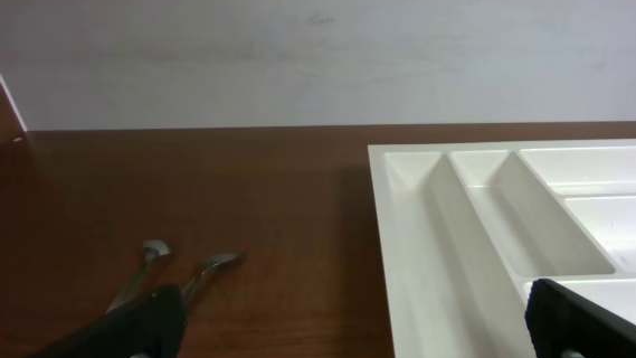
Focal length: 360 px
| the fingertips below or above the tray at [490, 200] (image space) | Below. |
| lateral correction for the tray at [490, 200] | Right. |
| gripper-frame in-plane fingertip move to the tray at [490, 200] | 15.6 cm right, then 14.8 cm down. |
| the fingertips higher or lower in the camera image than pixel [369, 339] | Higher. |
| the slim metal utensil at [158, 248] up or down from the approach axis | Down. |
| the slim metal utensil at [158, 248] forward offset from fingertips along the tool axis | 21.3 cm. |
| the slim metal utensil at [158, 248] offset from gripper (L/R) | 19.6 cm left. |
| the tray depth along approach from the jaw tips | 30.2 cm. |
